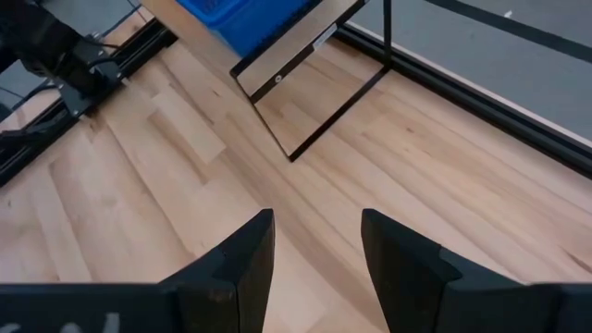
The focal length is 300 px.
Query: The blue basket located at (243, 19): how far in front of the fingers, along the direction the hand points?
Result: 208mm
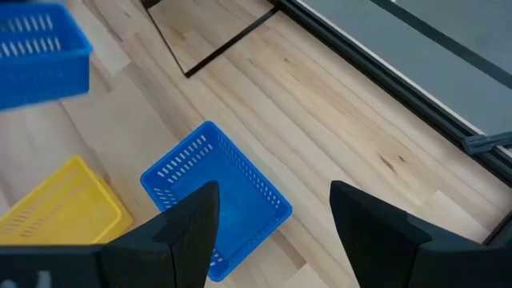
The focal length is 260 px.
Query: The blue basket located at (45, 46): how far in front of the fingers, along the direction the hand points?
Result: 236mm
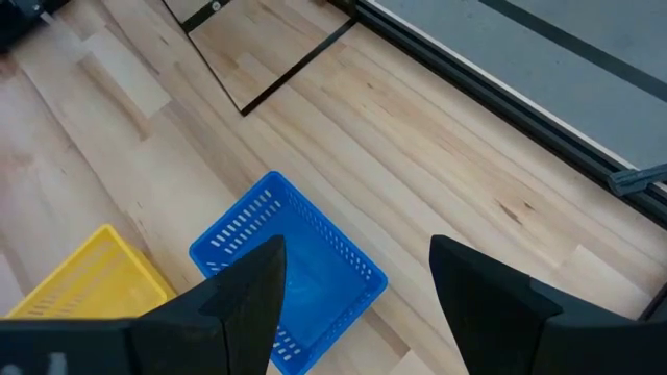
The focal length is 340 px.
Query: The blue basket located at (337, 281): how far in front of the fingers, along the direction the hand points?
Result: 192mm
